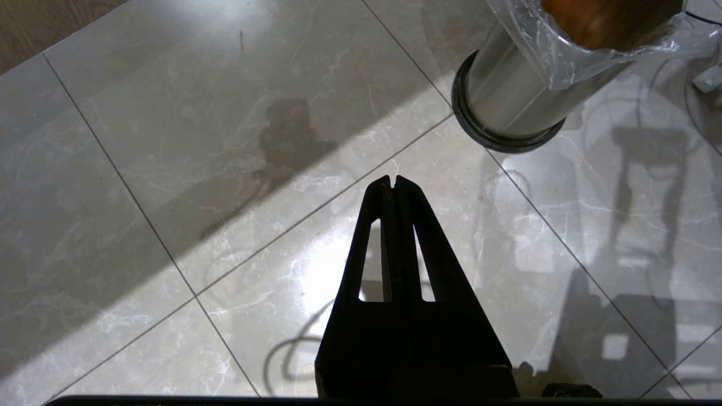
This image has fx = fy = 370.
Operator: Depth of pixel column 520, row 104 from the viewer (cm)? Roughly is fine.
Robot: Roughly 58cm from the viewpoint.
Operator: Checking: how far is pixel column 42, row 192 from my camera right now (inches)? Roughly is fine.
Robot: It's 27in away.
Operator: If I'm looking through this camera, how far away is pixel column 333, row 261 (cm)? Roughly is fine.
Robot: Maybe 67cm.
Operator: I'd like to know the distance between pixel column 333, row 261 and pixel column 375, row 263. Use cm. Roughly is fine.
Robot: Approximately 11cm.
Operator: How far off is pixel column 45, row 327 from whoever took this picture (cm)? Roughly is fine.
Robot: About 64cm from the camera.
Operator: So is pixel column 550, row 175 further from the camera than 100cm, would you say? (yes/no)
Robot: no
